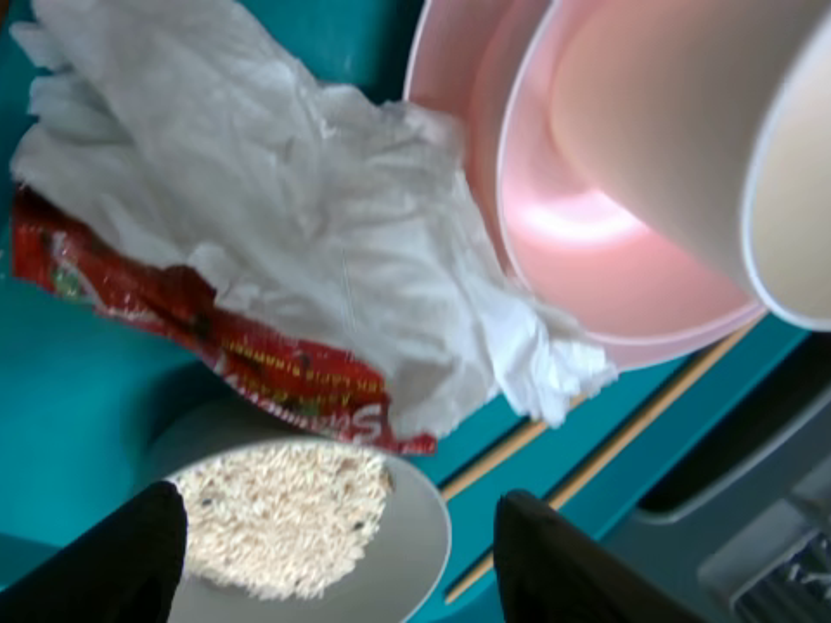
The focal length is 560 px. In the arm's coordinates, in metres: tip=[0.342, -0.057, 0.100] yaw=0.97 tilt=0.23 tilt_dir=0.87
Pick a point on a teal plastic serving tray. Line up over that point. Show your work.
Teal plastic serving tray: pixel (19, 395)
Going straight down, the gripper lands at: (286, 336)
Offset right in the image ≈ -0.085 m
Offset up in the image ≈ -0.038 m
Image right, in the arm's axes = (cos(yaw), sin(yaw)) = (cos(0.97), sin(0.97)) = (0.565, 0.825)
Image up, in the arm's axes = (-sin(yaw), cos(yaw)) = (-0.825, 0.565)
Move = offset right · image right + offset up · image up = -0.085 · (0.565, 0.825) + (-0.038) · (-0.825, 0.565) = (-0.017, -0.092) m
Goal = tip + move = (0.342, -0.057) + (-0.017, -0.092) = (0.325, -0.149) m
Distance to move = √((-0.017)² + (-0.092)²) = 0.094 m
Lined up before the move (within 0.02 m)? 0.094 ≥ 0.02, so no
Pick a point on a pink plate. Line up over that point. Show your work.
Pink plate: pixel (655, 303)
Going straight down, the gripper lands at: (286, 336)
Offset right in the image ≈ 0.117 m
Offset up in the image ≈ -0.004 m
Image right, in the arm's axes = (cos(yaw), sin(yaw)) = (cos(0.97), sin(0.97)) = (0.565, 0.825)
Image up, in the arm's axes = (-sin(yaw), cos(yaw)) = (-0.825, 0.565)
Move = offset right · image right + offset up · image up = 0.117 · (0.565, 0.825) + (-0.004) · (-0.825, 0.565) = (0.069, 0.094) m
Goal = tip + move = (0.342, -0.057) + (0.069, 0.094) = (0.411, 0.037) m
Distance to move = √(0.069² + 0.094²) = 0.117 m
Lined up before the move (within 0.02 m)? 0.117 ≥ 0.02, so no
